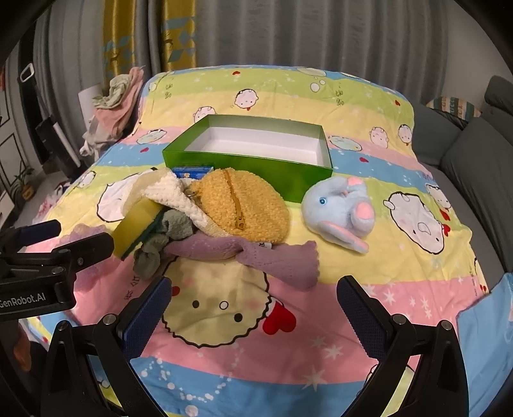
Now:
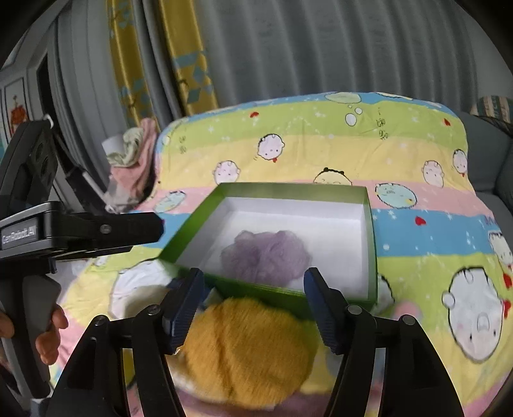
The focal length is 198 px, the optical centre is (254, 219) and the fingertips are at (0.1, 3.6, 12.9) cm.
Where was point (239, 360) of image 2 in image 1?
[244, 195]
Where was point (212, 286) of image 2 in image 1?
[211, 166]
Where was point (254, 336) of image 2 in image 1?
[251, 185]
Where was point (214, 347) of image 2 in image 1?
[225, 185]
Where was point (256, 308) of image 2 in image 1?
[249, 173]
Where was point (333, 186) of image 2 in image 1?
[298, 122]
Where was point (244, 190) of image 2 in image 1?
[226, 121]
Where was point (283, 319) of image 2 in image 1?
[268, 183]
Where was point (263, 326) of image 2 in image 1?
[256, 182]
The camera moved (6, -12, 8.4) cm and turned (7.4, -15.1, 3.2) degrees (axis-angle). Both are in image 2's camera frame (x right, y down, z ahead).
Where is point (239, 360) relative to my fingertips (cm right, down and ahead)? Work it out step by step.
Same point in image 1: (244, 195)
Lens distortion: too large to triangulate
Estimated depth ≈ 13.8 cm
Right of the camera ≈ -1.3 cm
Down from the camera ≈ 12.0 cm
Offset = (right, down, depth) - fingertips = (-1.3, 12.0, 13.8) - (0.1, 3.6, 12.9) = (-1.4, 8.4, 0.9) cm
If I closed now, would that point be between the fingertips? no
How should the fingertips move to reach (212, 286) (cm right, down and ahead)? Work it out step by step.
Same point in image 1: (211, 166)
Lens distortion: too large to triangulate
Estimated depth ≈ 21.9 cm
Right of the camera ≈ -4.9 cm
Down from the camera ≈ 7.9 cm
Offset = (right, down, depth) - fingertips = (-4.9, 7.9, 21.9) - (0.1, 3.6, 12.9) = (-5.0, 4.3, 9.0) cm
If I closed now, would that point be between the fingertips? no
